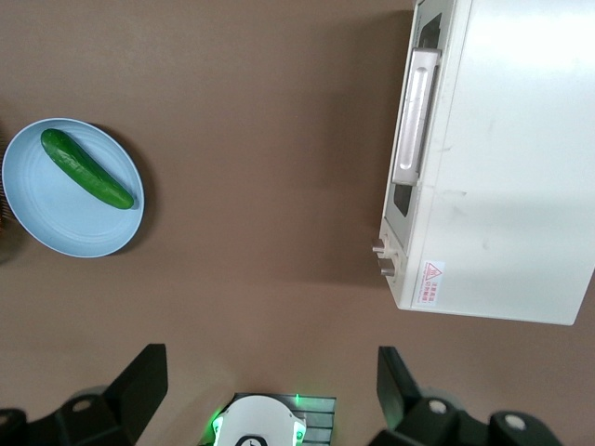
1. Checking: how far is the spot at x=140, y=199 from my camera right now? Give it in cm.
The depth is 57.2 cm.
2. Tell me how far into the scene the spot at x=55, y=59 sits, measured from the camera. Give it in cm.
It's about 52.7 cm away.
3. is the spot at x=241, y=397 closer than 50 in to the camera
Yep
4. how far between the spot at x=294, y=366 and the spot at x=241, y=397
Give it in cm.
Estimated: 13.1 cm.
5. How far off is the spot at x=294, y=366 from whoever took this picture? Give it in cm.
About 68.5 cm from the camera.
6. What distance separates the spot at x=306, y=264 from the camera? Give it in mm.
618 mm.
